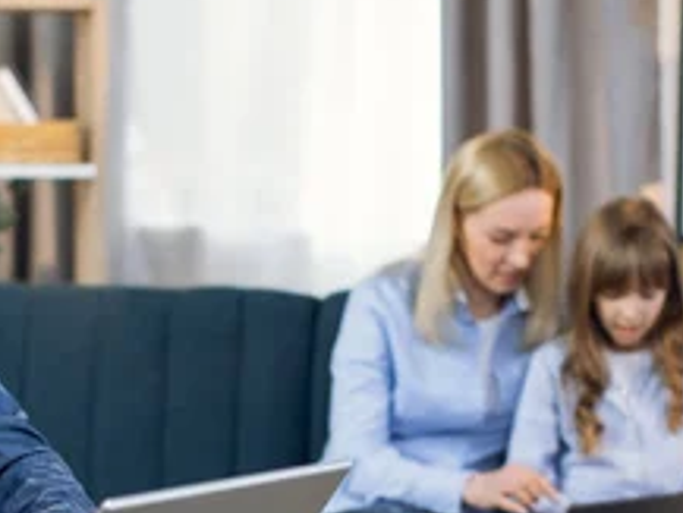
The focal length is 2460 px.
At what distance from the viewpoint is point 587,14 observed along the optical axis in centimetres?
492

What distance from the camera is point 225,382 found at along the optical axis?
380 centimetres

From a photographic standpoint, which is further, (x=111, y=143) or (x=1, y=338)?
(x=111, y=143)

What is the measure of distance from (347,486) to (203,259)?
1.68 meters

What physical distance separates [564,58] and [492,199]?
4.76 ft

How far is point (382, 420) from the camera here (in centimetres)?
359

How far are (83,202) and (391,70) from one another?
718 mm

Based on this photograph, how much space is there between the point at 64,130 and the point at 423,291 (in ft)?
4.18

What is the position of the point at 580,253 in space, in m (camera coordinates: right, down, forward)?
(0.35, 0.00, 3.63)

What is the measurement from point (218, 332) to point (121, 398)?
184mm

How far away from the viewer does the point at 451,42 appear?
195 inches

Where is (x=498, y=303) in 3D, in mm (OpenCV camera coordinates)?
(236, 71, 3700)

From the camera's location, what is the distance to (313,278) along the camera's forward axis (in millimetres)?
5134

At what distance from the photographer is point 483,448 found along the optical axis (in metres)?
3.64

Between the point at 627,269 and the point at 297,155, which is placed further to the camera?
the point at 297,155

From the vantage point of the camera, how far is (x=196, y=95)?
5.15 metres

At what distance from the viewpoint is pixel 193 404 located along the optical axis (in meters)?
3.78

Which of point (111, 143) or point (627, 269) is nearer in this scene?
point (627, 269)

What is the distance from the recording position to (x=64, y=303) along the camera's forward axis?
12.6 ft

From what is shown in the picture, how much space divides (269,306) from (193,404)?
20 centimetres

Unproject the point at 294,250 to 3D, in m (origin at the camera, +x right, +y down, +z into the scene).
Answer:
(-0.10, -0.01, 5.12)
